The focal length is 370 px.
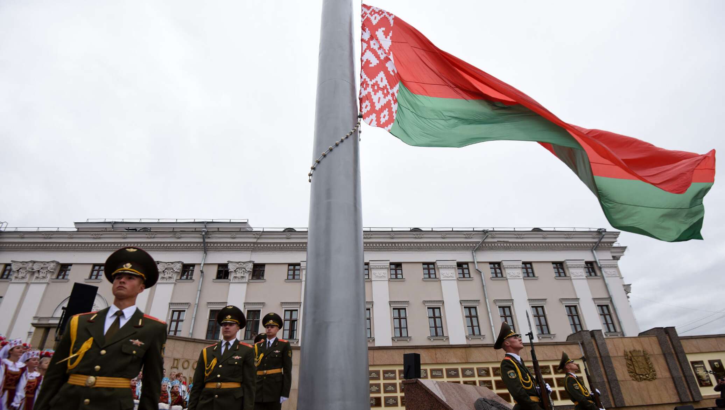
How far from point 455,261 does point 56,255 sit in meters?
27.3

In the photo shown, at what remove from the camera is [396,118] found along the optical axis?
6.54m

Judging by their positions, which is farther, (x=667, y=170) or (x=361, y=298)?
(x=667, y=170)

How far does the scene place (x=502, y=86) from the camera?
23.2 feet

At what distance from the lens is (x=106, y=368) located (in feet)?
8.97

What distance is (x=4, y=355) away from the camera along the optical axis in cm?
615

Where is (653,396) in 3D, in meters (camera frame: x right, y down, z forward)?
(12.85, 8.45, 16.55)

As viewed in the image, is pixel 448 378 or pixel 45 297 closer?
pixel 448 378

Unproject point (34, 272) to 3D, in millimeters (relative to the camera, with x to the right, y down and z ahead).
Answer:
(-21659, 4436, 24734)

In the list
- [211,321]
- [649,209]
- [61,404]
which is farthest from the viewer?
[211,321]

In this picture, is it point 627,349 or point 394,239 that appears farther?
point 394,239

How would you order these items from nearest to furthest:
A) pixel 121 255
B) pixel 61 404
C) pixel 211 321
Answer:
pixel 61 404, pixel 121 255, pixel 211 321

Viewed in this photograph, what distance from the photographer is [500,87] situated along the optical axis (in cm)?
707

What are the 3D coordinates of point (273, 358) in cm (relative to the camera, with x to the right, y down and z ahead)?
(-156, 268, 657)

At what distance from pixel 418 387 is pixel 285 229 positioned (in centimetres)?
2170

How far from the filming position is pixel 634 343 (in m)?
17.6

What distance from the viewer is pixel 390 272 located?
25.6m

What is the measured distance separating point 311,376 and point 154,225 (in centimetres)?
3198

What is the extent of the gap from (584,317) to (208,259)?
83.2ft

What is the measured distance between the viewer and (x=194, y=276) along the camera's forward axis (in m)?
24.9

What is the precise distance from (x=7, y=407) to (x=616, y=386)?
20.4 meters

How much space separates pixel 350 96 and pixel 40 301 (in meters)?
29.0

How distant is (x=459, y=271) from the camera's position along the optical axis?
26141 millimetres
